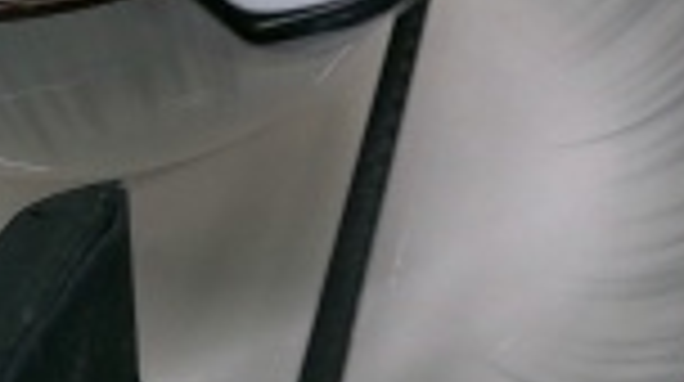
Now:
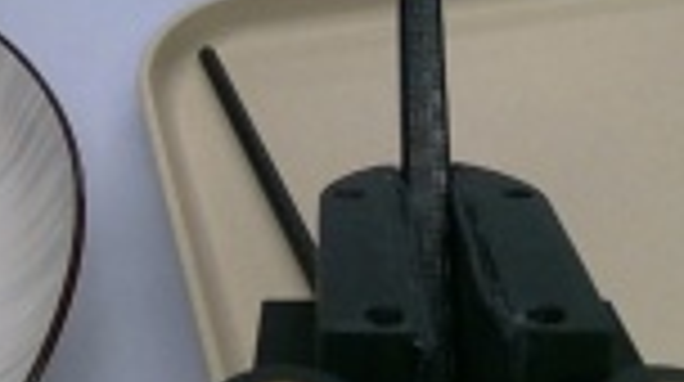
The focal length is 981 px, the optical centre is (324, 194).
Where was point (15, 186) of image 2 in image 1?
out of view
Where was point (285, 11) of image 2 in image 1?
out of view
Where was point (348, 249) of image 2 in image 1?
on the gripper
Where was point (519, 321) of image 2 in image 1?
on the gripper
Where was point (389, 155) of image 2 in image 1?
out of view
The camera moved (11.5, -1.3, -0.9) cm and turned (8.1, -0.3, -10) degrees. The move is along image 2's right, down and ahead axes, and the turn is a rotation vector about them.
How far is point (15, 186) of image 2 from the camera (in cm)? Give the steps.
Match in image 1: out of view, so can't triangulate
Estimated depth ~ 20.6 cm
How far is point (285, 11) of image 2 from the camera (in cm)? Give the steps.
Match in image 1: out of view, so can't triangulate
Estimated depth ~ 26.6 cm
